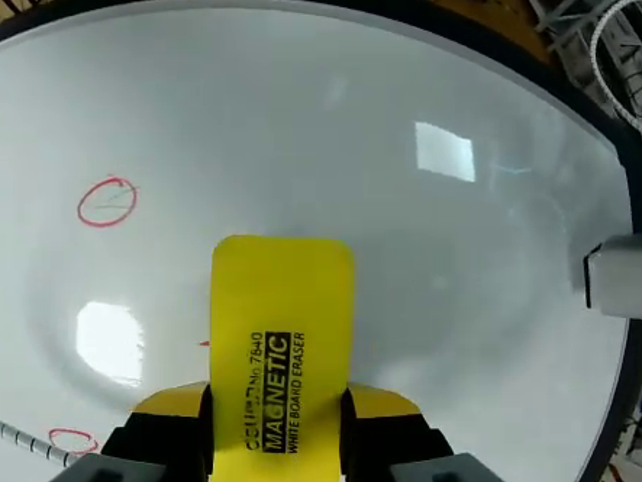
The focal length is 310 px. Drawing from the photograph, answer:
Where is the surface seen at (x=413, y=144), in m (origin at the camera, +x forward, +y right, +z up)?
(0.166, 0.055, 0.056)

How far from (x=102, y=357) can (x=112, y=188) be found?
9.3 centimetres

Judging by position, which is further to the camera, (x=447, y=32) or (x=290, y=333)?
(x=447, y=32)

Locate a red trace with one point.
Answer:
(205, 344)

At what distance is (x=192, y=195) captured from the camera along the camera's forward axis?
0.14m

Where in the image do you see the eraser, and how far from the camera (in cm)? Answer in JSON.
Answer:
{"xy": [281, 366], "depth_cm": 9.0}

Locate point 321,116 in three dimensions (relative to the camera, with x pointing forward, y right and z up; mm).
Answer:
(158, 2, 68)

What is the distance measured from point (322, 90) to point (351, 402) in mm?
155

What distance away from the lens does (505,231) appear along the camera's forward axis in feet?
0.57

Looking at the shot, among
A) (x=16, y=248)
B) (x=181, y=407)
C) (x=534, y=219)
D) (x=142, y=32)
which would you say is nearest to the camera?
(x=181, y=407)

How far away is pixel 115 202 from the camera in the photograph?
0.13 m

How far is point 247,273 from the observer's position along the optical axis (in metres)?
0.09

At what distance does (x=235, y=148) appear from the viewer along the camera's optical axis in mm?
148

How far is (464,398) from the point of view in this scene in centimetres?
15.7

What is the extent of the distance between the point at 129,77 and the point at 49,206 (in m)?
0.09

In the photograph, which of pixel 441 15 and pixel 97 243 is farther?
pixel 441 15

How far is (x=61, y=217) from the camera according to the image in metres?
0.13

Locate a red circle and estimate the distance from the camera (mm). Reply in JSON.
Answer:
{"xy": [74, 446], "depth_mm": 110}

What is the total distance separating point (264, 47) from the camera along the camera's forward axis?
15.8 centimetres

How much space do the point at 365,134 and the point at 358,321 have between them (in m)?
0.10
